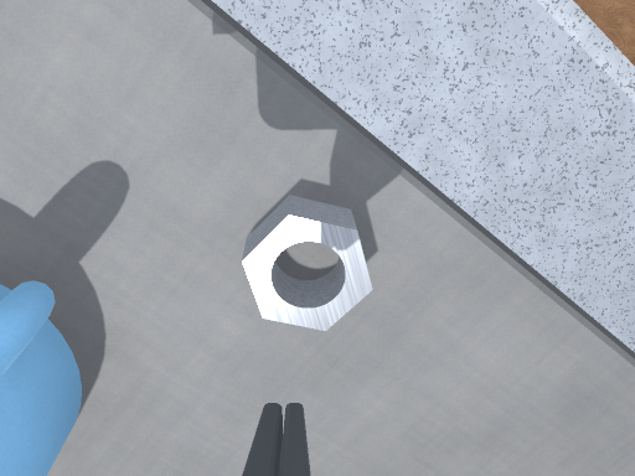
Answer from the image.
Approach-axis distance from fingertips to the nut, please.
A: 13.6 cm
B: 6.5 cm
C: 58.3 cm
D: 28.1 cm
B
Horizontally speaking, is the point at (439, 286) right of the tool tip?
A: Yes
B: No
A
How far must the jaws travel forward to reach the level of the point at (626, 374)?
A: 8.2 cm
B: 15.1 cm
A
In the left-right direction, how far is the nut from the fingers?
0.3 cm right
What's the horizontal offset of the point at (9, 63) from the tool tip in this view?
A: 7.3 cm right
B: 7.3 cm left
B
How far does the hand have to reach forward to get level with the point at (439, 286)?
A: 7.7 cm
B: 15.2 cm
A
Robot, how far forward along the gripper's pointing direction is the point at (9, 63) from your fingertips?
A: 13.6 cm
B: 6.8 cm
C: 3.4 cm
B
